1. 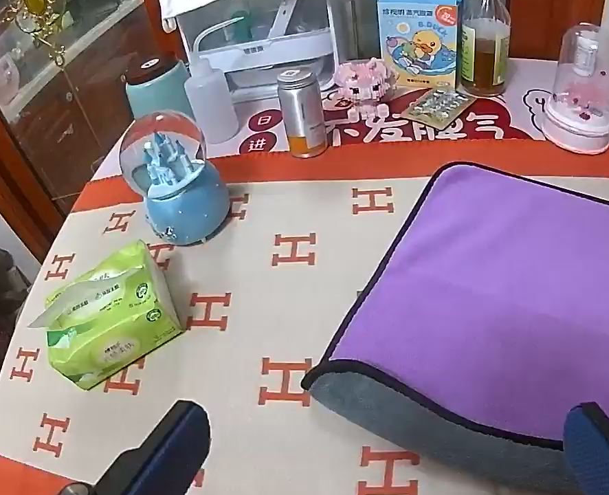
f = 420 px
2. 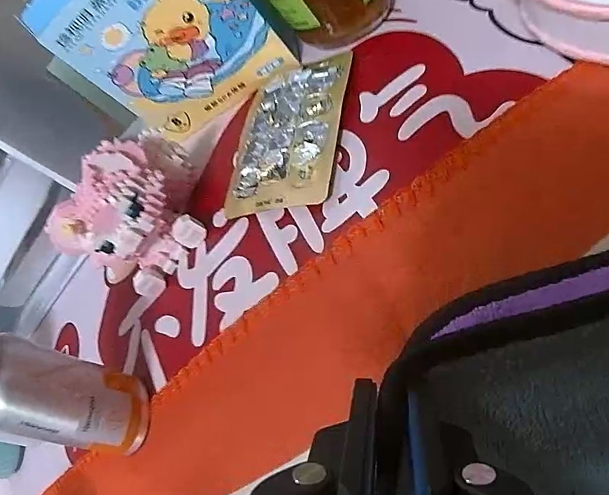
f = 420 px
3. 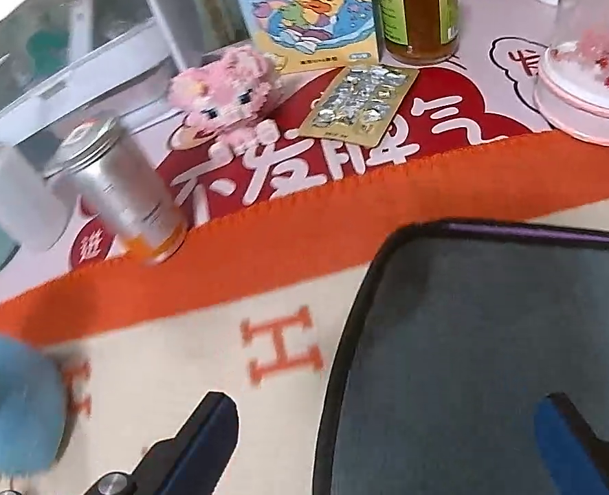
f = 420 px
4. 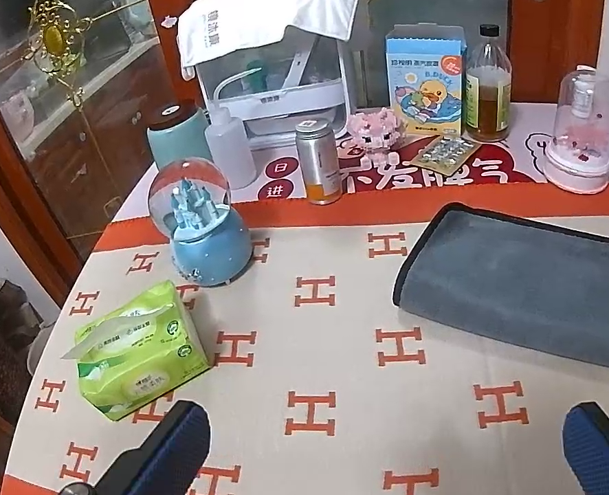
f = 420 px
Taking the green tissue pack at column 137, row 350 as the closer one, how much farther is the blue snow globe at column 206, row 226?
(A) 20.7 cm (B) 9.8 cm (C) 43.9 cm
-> (B) 9.8 cm
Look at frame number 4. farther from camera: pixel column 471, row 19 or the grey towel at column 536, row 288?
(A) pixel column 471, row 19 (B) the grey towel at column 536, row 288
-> (A) pixel column 471, row 19
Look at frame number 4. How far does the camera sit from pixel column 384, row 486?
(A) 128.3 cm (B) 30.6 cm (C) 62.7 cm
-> (B) 30.6 cm
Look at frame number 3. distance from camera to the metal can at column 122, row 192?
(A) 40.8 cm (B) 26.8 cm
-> (B) 26.8 cm
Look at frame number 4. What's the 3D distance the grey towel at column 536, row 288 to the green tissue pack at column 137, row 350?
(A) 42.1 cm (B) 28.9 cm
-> (A) 42.1 cm
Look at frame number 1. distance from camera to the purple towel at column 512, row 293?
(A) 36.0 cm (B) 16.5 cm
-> (A) 36.0 cm
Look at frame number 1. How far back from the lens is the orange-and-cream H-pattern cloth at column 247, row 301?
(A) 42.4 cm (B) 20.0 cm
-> (A) 42.4 cm
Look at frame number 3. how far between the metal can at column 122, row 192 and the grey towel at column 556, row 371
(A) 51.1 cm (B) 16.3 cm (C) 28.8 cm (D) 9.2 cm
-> (C) 28.8 cm
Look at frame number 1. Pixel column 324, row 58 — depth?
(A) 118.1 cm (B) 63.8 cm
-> (B) 63.8 cm
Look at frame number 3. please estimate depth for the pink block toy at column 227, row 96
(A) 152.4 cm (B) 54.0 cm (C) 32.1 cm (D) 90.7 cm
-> (C) 32.1 cm
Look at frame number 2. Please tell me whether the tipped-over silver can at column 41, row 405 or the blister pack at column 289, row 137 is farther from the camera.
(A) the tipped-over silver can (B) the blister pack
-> (B) the blister pack
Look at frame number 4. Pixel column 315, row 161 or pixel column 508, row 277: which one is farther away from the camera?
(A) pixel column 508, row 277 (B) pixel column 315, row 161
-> (B) pixel column 315, row 161
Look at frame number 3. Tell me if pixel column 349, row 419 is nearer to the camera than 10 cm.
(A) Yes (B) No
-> (B) No
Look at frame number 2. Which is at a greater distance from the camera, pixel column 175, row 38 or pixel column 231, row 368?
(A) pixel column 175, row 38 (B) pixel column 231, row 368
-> (A) pixel column 175, row 38
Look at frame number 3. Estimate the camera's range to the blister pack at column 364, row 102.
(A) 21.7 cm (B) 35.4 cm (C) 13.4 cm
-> (B) 35.4 cm
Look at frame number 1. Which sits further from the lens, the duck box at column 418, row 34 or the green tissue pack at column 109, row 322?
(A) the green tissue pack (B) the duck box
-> (B) the duck box
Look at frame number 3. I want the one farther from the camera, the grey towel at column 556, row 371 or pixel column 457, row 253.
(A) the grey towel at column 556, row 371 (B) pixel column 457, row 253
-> (B) pixel column 457, row 253
